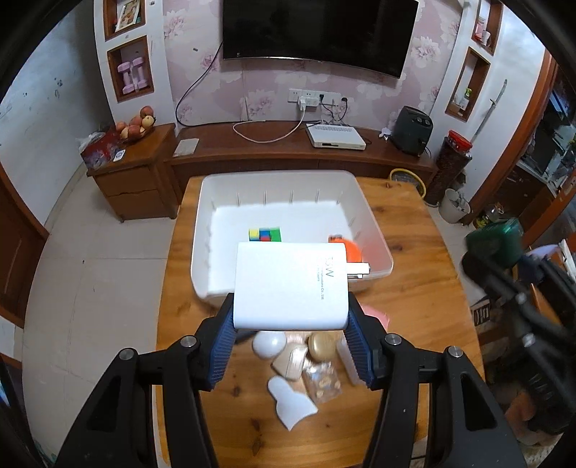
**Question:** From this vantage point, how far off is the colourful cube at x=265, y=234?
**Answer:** about 37.0 centimetres

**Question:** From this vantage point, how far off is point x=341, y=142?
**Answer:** about 112.2 centimetres

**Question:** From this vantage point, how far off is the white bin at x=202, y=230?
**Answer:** about 35.8 centimetres

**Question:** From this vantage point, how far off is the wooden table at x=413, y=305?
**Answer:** about 37.2 centimetres

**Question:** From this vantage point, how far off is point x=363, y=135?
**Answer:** about 129.2 centimetres

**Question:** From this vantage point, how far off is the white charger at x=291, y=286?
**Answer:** about 9.9 centimetres

